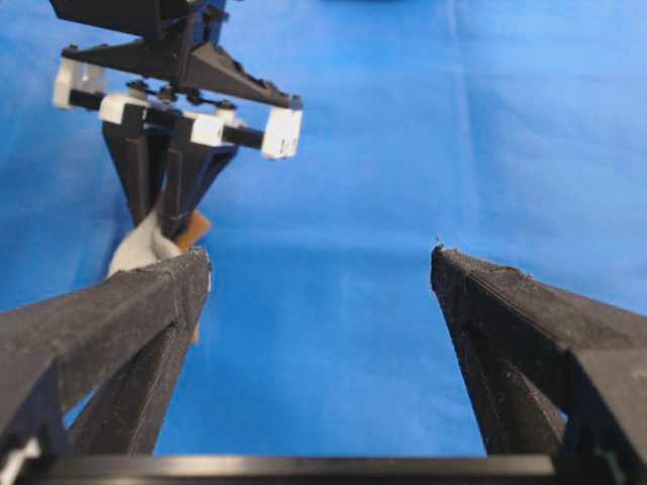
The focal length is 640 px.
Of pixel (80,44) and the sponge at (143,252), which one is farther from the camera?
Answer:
Probably pixel (80,44).
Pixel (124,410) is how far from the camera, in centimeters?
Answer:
I'd say 12.9 cm.
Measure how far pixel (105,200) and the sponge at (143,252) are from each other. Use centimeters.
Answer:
It comes to 10.3 cm.
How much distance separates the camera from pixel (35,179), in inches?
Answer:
17.9 in or so.
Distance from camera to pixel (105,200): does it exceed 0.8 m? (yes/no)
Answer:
No
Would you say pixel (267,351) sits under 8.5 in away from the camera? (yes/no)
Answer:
No
